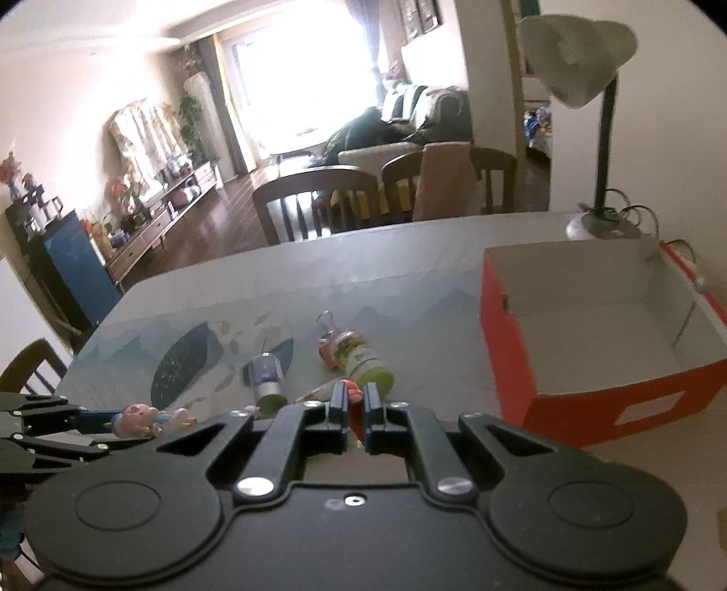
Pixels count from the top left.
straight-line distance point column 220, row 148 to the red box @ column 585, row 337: 460.0 centimeters
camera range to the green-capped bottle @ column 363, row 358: 34.4 centimeters
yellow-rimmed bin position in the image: no yellow-rimmed bin visible
